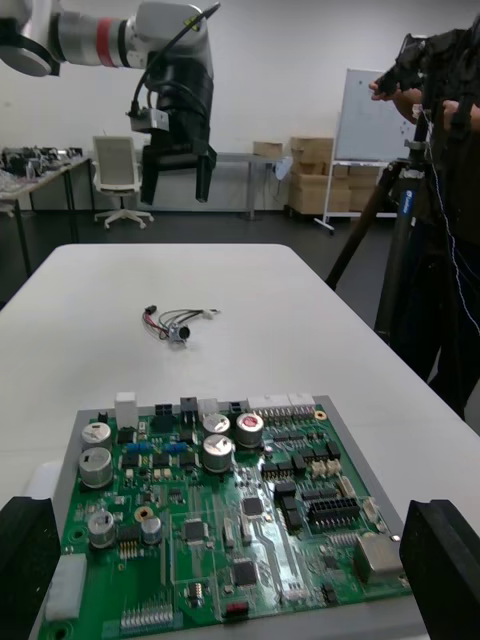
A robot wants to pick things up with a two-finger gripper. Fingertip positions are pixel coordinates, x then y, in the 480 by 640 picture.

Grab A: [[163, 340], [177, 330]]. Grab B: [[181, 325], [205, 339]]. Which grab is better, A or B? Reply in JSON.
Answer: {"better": "A", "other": "misses"}

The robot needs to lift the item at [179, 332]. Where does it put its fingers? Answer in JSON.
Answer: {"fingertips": [[166, 330], [190, 345]]}

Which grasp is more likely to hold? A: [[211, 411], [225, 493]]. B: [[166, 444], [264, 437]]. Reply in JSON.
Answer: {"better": "A", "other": "blocked"}

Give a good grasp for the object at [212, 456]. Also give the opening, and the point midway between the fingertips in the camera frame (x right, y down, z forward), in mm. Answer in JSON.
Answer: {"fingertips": [[192, 428], [243, 469]], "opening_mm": 48, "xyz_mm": [-12, 82, 252]}

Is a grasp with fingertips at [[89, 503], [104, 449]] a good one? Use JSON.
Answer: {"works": false, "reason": "blocked"}

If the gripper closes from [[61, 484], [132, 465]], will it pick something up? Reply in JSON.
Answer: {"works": true}

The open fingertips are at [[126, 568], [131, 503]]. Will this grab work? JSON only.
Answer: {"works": true}

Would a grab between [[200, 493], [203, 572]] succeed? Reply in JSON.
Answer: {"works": false, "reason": "misses"}

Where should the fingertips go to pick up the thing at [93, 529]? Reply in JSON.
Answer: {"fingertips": [[122, 568], [131, 505]]}

